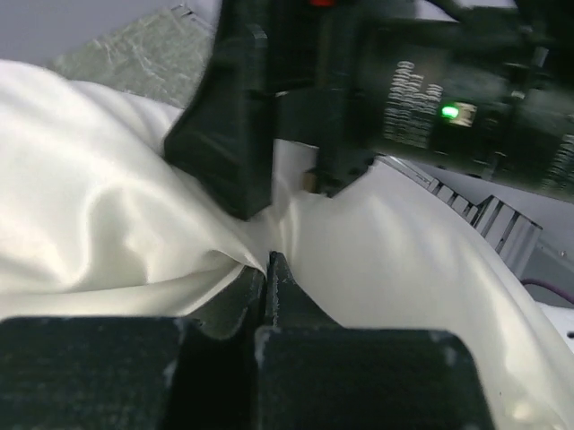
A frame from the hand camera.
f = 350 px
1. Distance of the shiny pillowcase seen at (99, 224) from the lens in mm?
165 mm
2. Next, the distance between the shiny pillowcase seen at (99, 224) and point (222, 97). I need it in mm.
84 mm
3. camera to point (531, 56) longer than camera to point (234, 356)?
yes
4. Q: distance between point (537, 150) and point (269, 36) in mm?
95 mm
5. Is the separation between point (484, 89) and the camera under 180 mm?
yes
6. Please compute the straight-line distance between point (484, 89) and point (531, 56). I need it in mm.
15 mm
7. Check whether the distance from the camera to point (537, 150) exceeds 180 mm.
no
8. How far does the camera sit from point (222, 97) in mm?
150 mm
